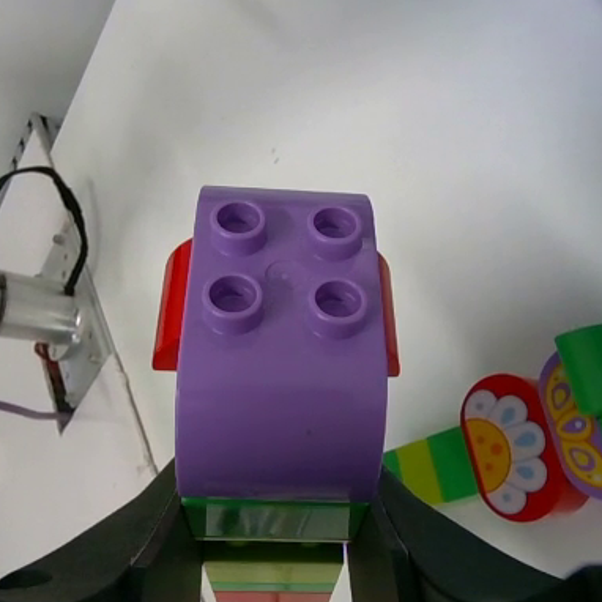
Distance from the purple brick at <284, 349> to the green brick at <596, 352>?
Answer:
About 17.6 cm
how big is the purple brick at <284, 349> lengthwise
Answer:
About 5.3 cm
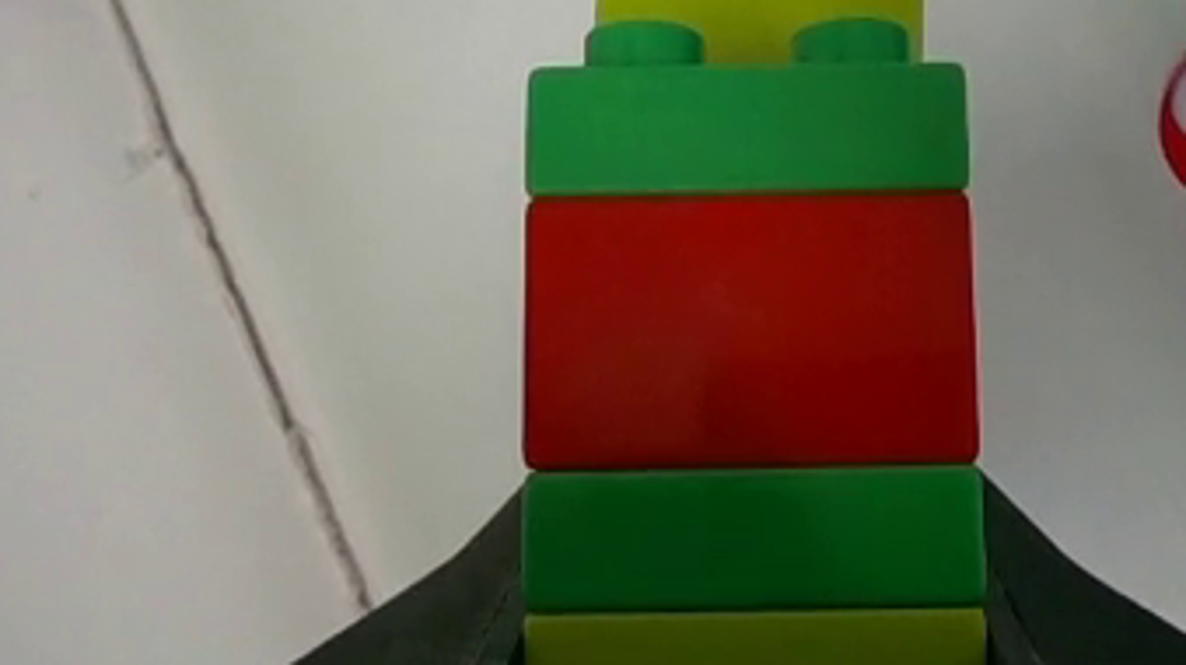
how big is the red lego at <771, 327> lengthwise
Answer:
About 3.1 cm
